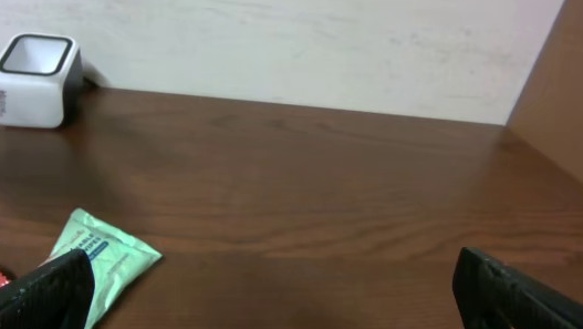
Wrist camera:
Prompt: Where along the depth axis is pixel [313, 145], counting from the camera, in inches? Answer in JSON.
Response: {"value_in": 19.9}

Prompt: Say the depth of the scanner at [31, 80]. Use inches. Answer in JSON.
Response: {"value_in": 15.8}

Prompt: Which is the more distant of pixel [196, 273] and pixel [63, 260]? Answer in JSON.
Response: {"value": "pixel [196, 273]"}

